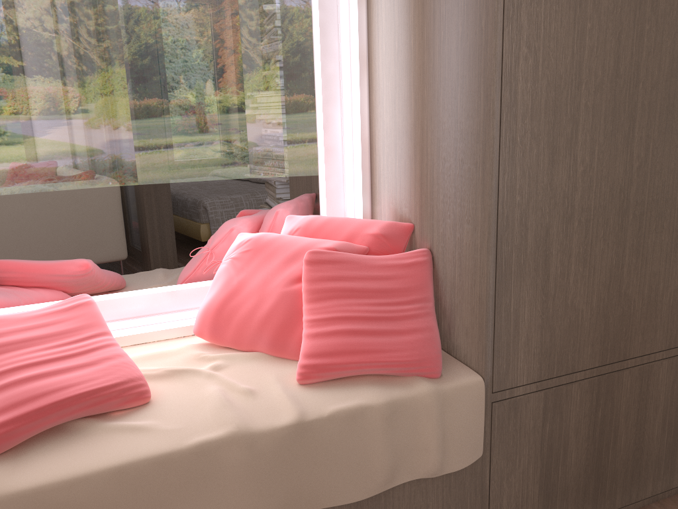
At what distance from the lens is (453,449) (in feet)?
4.47

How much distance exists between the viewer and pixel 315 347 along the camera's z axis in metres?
1.37

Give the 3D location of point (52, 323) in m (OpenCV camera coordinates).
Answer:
(-0.66, 0.16, 1.36)

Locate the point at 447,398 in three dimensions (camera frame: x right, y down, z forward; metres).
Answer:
(0.25, 0.33, 1.33)

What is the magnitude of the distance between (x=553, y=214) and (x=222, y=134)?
3.16ft

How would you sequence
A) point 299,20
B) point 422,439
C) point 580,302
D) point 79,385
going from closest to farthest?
point 79,385 < point 422,439 < point 580,302 < point 299,20

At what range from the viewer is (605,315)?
1.49 metres

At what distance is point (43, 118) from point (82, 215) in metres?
0.27

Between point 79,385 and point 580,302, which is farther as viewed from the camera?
point 580,302

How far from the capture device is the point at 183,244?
1.76 meters

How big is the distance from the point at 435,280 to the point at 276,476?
64 centimetres

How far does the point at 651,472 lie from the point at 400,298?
95cm

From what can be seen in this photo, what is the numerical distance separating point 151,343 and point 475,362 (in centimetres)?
89

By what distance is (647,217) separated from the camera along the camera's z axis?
1476 mm

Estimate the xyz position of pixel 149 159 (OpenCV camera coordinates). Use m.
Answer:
(-0.54, -0.27, 1.68)

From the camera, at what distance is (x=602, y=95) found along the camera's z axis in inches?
52.8

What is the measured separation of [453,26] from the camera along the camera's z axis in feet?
4.35

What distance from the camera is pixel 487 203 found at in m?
1.29

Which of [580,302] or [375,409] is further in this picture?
[580,302]

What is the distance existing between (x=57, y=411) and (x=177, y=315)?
61cm

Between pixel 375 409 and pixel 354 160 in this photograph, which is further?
pixel 354 160

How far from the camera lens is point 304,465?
122 centimetres

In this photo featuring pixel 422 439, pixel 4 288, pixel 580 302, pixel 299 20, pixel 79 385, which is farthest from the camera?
pixel 299 20
